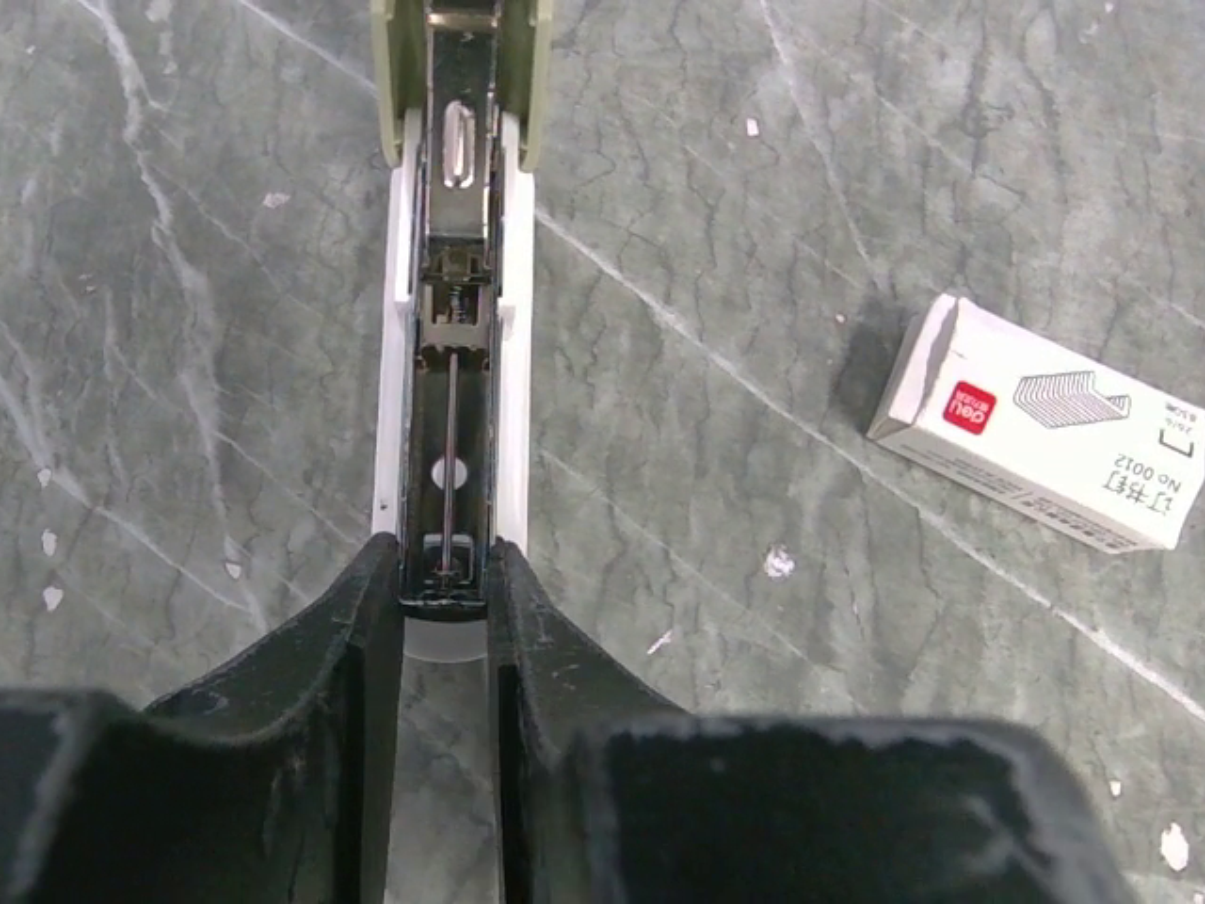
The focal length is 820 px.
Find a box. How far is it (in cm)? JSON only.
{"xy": [1047, 432], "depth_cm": 15.5}
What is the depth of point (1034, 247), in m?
0.182
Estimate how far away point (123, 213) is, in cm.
17.3
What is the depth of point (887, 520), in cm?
16.9
